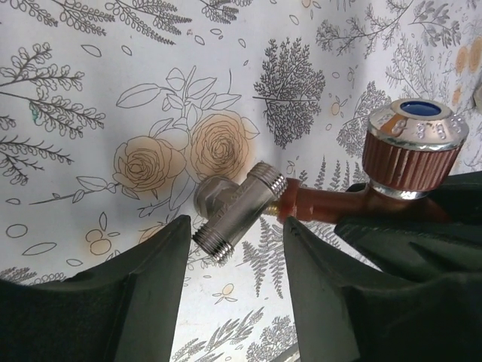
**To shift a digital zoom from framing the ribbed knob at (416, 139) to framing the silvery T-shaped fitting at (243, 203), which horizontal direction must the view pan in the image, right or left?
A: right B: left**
B

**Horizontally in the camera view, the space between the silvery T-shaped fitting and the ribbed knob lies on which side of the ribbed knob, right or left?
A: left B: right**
A

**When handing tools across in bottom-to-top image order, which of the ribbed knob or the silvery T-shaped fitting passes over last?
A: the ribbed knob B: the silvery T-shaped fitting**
A

